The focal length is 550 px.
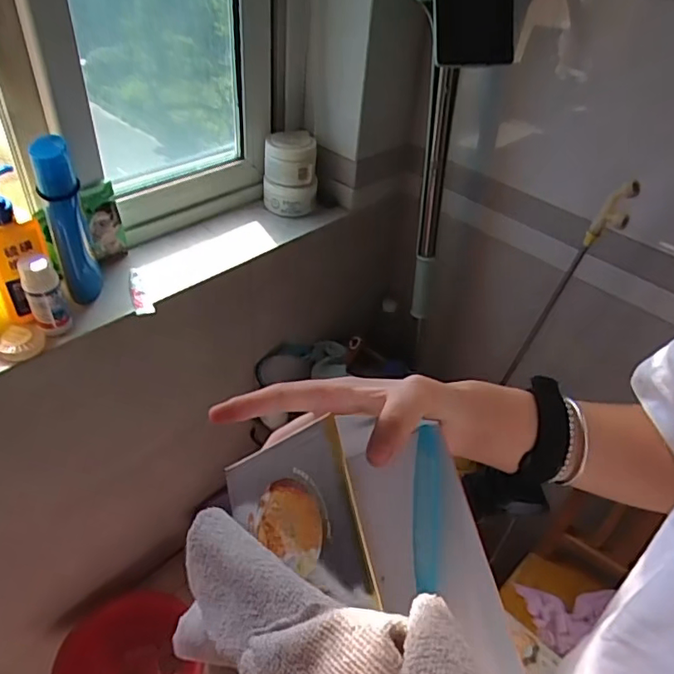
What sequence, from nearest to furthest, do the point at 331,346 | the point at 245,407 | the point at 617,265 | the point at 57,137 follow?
1. the point at 245,407
2. the point at 57,137
3. the point at 617,265
4. the point at 331,346

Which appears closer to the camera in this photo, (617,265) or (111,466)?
(617,265)

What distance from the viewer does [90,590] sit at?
3.461ft

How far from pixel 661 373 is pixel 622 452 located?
0.060m

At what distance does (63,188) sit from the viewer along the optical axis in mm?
681

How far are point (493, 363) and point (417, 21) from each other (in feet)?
2.046

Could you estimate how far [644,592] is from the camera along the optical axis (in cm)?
26.0

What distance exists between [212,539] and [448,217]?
34.09 inches

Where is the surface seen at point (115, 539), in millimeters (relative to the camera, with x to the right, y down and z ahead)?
(-417, 381, 1047)

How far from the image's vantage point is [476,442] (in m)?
0.353

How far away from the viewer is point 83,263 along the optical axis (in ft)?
2.458

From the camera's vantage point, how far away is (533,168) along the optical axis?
1.406 metres

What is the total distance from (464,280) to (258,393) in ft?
2.499

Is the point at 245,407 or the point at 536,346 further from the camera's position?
the point at 536,346

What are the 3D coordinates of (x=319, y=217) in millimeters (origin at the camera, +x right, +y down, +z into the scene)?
(-32, -215, 1000)

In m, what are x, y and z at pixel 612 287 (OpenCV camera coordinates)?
(0.435, -0.078, 0.878)

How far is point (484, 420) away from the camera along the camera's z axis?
0.347m

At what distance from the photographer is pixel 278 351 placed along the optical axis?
1.059 m

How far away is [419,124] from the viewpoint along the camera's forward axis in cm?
119.4

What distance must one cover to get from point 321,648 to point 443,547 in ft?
0.423

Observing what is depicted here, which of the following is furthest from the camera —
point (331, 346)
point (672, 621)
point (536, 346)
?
point (331, 346)

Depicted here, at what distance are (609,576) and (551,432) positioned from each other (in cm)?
90.7
